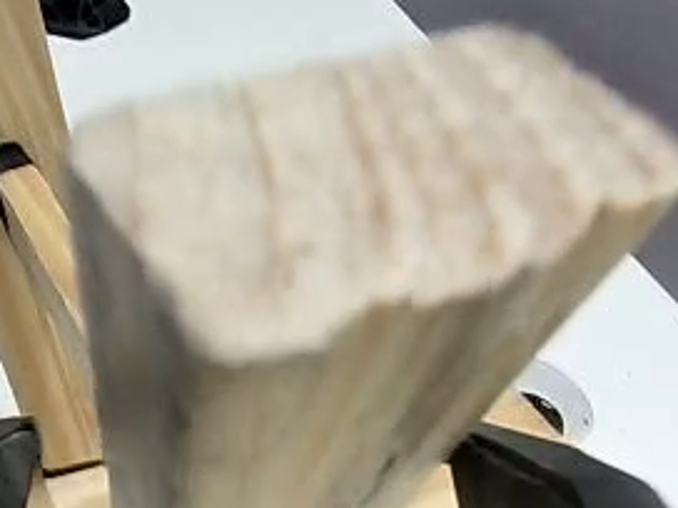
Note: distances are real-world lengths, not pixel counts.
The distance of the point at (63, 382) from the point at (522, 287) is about 17.7 cm.
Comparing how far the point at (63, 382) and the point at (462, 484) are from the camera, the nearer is the point at (462, 484).
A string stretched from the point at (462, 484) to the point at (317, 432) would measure 3.5 cm.
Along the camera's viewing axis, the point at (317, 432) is 6.6 cm out.
